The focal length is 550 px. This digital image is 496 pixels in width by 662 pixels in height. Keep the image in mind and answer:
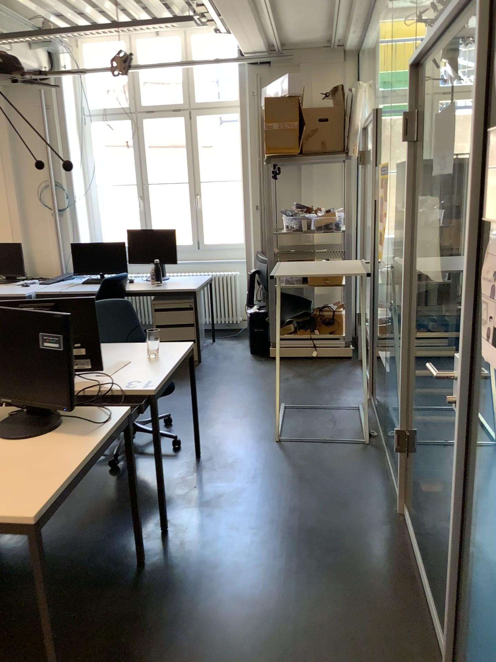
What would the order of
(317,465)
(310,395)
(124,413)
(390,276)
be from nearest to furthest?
1. (124,413)
2. (317,465)
3. (390,276)
4. (310,395)

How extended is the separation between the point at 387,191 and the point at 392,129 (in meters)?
0.45

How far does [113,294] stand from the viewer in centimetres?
289

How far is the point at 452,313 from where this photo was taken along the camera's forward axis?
2.85 meters

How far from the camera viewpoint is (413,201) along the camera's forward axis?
2379mm

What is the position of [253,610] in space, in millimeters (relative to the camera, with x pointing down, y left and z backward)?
(1118, -24, -2143)

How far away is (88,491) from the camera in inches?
119

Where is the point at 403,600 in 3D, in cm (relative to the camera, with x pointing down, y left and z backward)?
(108, -61, -214)

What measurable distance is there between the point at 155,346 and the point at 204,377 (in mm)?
1709

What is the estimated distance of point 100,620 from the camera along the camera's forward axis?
2.10 meters

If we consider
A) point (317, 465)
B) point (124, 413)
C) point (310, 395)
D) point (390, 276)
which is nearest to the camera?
point (124, 413)

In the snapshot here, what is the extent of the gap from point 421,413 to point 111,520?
5.29 feet

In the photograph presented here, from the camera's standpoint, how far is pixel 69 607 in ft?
7.13

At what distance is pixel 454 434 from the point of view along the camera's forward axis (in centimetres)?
156

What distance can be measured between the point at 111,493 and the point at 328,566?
1.27 m

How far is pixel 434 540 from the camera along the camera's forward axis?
2.42 meters

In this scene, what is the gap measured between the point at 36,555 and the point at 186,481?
61.1 inches

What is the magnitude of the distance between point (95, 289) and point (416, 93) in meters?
1.68

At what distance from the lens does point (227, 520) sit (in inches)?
108

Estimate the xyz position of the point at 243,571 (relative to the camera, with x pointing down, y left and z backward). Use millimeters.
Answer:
(1064, 18, -2357)

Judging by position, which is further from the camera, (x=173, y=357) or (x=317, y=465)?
(x=317, y=465)

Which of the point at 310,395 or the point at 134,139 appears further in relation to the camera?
the point at 310,395

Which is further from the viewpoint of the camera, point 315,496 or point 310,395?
point 310,395
